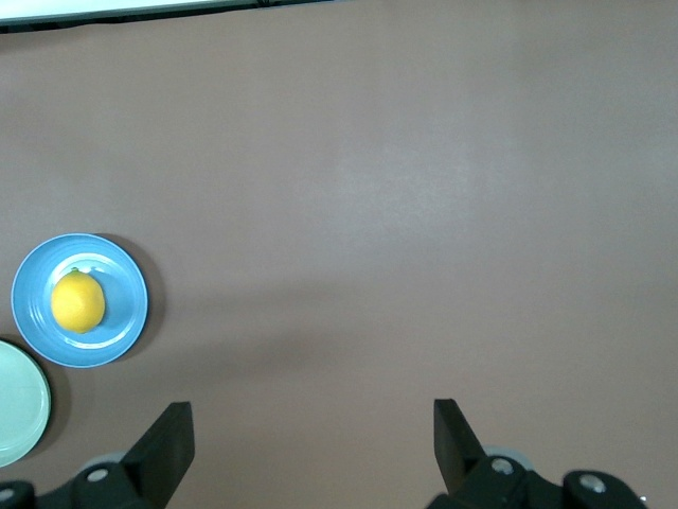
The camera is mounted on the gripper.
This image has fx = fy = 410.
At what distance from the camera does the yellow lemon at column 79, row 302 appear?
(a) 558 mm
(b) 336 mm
a
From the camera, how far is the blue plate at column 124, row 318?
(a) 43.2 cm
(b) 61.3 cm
b
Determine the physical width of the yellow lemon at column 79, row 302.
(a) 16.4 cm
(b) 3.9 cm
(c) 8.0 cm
c
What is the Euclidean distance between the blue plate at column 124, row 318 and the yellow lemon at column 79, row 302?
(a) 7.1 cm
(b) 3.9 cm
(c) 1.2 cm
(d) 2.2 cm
a
